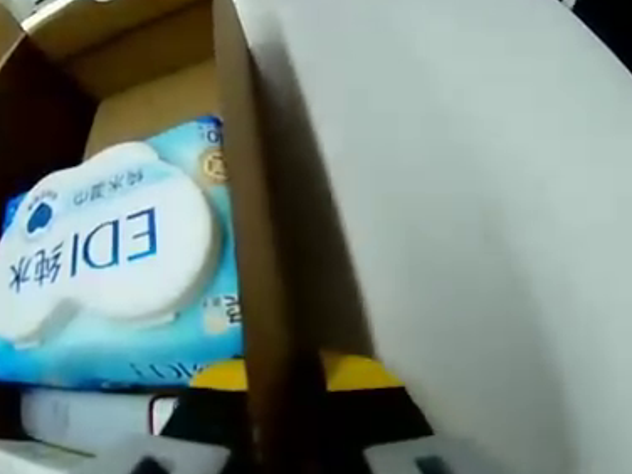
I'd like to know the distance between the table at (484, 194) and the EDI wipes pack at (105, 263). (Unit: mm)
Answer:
Approx. 169mm
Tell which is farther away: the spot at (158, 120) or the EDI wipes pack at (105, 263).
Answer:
The spot at (158, 120)
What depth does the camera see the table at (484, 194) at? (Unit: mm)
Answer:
Approx. 163mm
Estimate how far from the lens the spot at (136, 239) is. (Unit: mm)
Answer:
Approx. 103mm
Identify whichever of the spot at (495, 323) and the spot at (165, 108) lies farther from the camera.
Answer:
The spot at (165, 108)
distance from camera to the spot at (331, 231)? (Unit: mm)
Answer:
Approx. 167mm
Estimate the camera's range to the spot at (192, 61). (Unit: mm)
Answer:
Approx. 226mm
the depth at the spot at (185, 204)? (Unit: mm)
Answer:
Approx. 107mm
